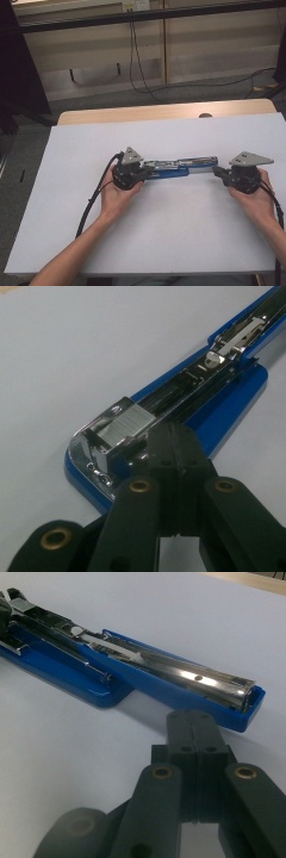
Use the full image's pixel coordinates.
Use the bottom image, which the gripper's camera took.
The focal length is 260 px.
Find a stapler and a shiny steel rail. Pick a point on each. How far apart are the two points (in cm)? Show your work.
Stapler: at (150, 673), depth ≈ 14.6 cm
Shiny steel rail: at (210, 680), depth ≈ 12.9 cm
Offset across the image ≈ 3.1 cm
Depth offset = 14.6 − 12.9 = 1.7 cm
Distance = √(offset across the image² + depth offset²) = √(3.1² + 1.7²) = 3.5 cm
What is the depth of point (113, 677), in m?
0.168
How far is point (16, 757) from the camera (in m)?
0.146
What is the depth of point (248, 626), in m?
0.236
